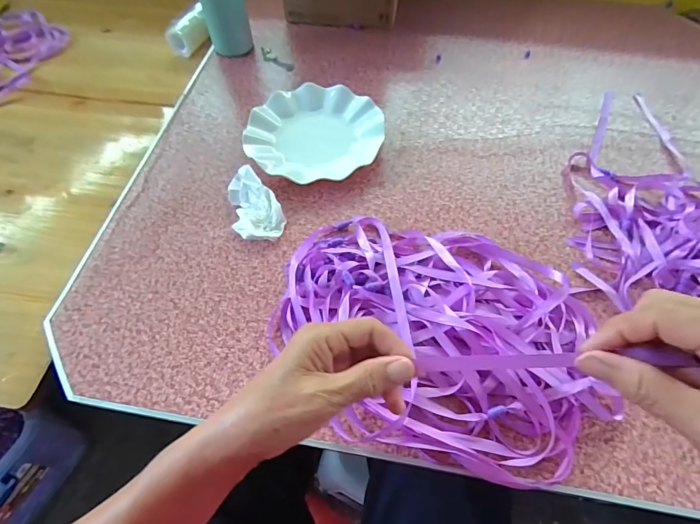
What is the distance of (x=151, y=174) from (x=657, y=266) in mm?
603

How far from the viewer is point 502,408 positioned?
0.34 meters

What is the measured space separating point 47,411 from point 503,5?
4.163 ft

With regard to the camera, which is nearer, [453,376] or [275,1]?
[453,376]

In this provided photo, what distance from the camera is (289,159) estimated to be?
506 millimetres

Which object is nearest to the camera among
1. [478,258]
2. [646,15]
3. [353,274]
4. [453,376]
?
[453,376]

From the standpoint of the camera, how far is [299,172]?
490 mm

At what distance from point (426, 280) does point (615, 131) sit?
1.238 feet

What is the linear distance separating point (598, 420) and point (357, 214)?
32.0 cm

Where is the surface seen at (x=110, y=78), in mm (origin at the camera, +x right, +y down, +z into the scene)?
(-397, -304, 643)

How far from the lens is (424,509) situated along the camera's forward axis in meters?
0.41

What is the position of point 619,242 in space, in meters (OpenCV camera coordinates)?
(0.306, -0.022, 0.442)

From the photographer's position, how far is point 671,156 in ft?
1.73

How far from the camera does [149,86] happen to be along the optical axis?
2.123 ft

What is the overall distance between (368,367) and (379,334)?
0.97 inches

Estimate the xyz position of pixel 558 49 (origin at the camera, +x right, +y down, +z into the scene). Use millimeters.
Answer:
(349, -355, 650)

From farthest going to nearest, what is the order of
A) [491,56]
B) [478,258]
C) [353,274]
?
1. [491,56]
2. [478,258]
3. [353,274]

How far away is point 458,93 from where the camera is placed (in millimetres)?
594

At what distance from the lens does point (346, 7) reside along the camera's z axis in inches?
25.53

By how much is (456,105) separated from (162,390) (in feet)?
1.75

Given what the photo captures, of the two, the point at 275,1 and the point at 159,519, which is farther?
the point at 275,1

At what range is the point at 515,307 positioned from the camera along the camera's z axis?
39.6 centimetres

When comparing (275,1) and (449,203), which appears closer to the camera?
(449,203)
